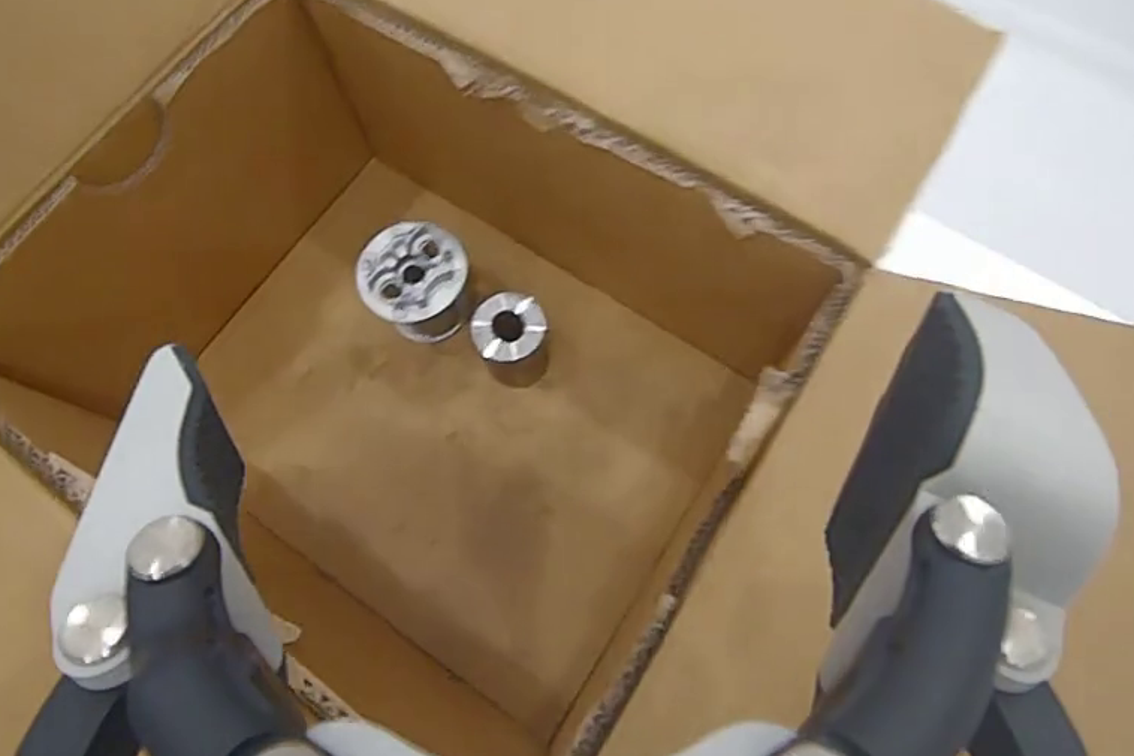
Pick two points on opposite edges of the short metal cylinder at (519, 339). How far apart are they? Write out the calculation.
True size: about 4.0 cm
Endpoints: (472, 339), (548, 339)
Size in the image = 548 - 472 = 76 px
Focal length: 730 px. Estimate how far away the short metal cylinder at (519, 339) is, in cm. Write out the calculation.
Depth = focal length * true size / size in the image = 730 * 4.0 / 76 = 38.4 cm
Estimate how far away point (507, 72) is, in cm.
31.7
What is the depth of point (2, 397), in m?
0.292
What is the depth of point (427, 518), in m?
0.395
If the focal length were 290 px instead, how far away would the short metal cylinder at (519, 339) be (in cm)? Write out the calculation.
Depth = focal length * true size / size in the image = 290 * 4.0 / 76 = 15.3 cm
